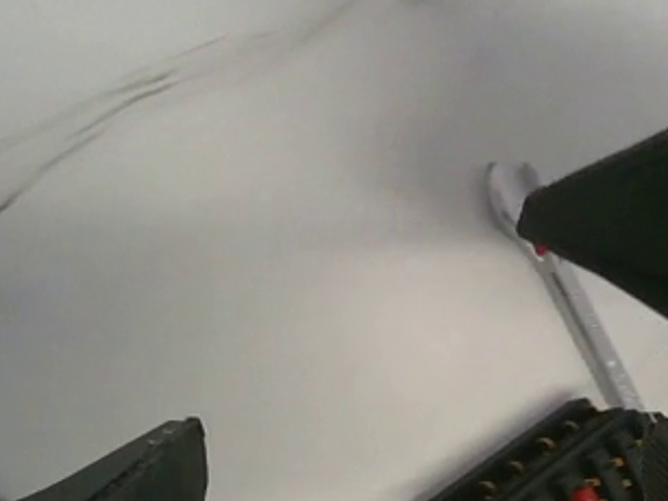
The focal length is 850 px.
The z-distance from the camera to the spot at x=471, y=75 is 13.7 inches.
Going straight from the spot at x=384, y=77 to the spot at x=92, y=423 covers 6.6 inches.
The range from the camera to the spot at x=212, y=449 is 9.1 inches.
